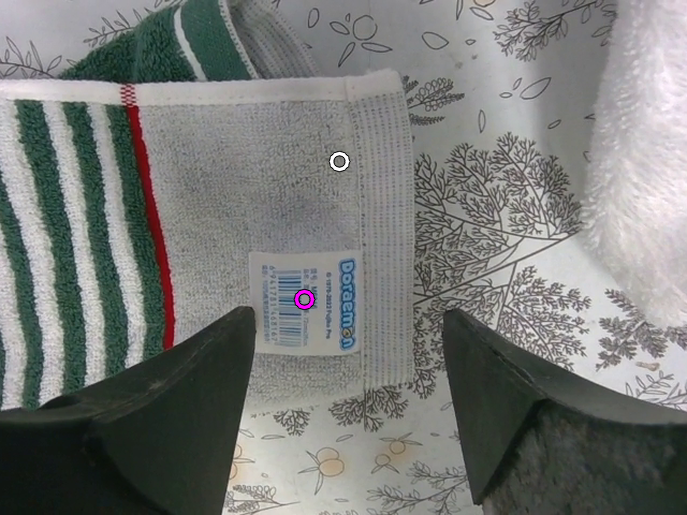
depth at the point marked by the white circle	5.9 inches.
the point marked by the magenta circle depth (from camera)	6.5 inches.
